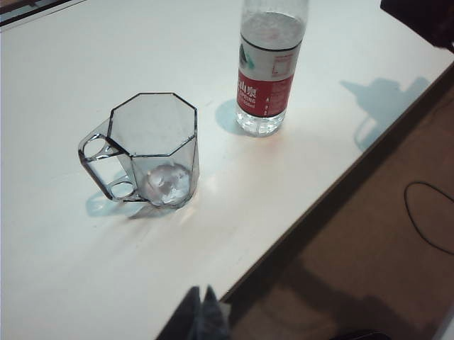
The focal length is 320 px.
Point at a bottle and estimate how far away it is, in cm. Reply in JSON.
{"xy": [273, 24], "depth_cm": 30.5}
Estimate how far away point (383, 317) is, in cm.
106.1
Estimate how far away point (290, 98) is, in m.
0.459
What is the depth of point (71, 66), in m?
0.479
